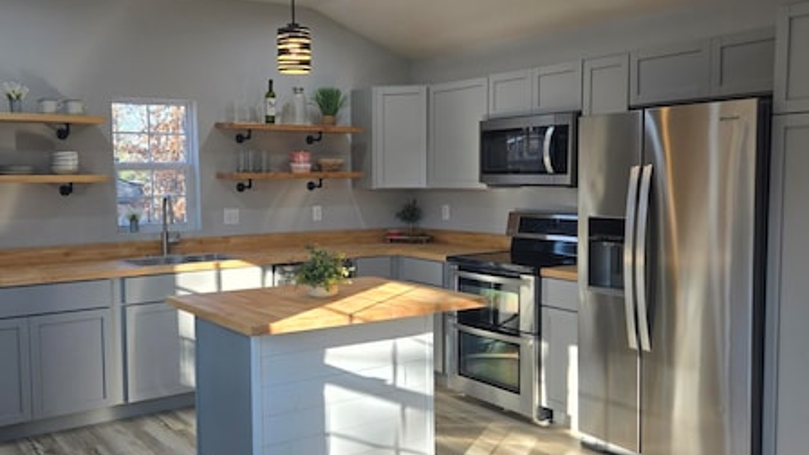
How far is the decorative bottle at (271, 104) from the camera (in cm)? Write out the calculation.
Edge pixels: (270, 78), (270, 124)
Real size ~ 32.1 cm
Size in pixels = 124 - 78 = 46 px
Focal length ~ 800 px
Distance from the camera = focal length * real size / size in pixels = 800 * 32.1 / 46 = 558.3 cm
